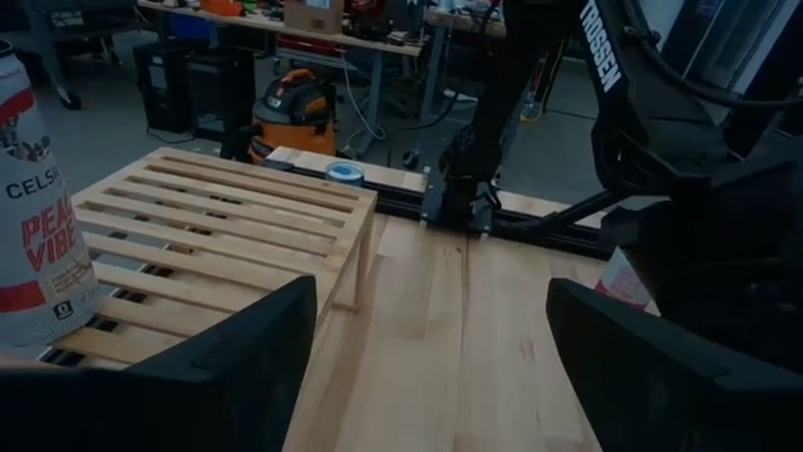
Test item: indicate whether the white canned beverage at [48, 283] is located left or right of the gripper.
That's left.

What's the range from the camera to the white canned beverage at [48, 283]?
The white canned beverage at [48, 283] sits about 8.4 in away.

